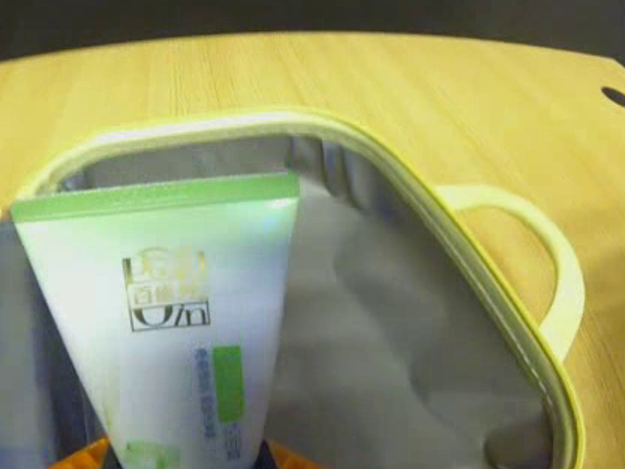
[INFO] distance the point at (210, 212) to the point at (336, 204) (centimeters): 26.8
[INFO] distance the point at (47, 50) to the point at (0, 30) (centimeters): 6.9
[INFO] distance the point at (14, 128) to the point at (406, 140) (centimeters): 39.2
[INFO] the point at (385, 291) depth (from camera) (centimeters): 28.7
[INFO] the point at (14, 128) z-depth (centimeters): 41.0
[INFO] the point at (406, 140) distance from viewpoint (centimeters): 44.0
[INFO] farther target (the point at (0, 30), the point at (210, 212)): point at (0, 30)
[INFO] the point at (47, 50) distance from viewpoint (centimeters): 49.5
